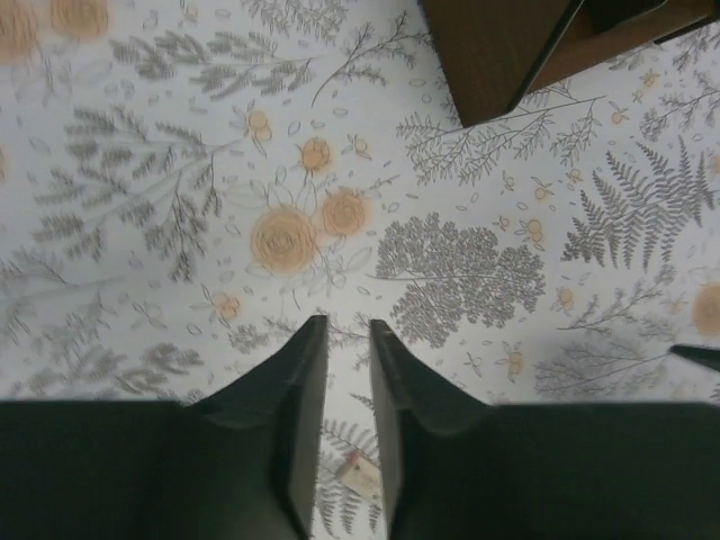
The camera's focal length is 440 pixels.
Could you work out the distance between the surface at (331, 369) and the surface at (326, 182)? 11.8cm
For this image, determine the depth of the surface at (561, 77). 26.1cm
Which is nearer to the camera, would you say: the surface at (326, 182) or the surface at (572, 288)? the surface at (326, 182)
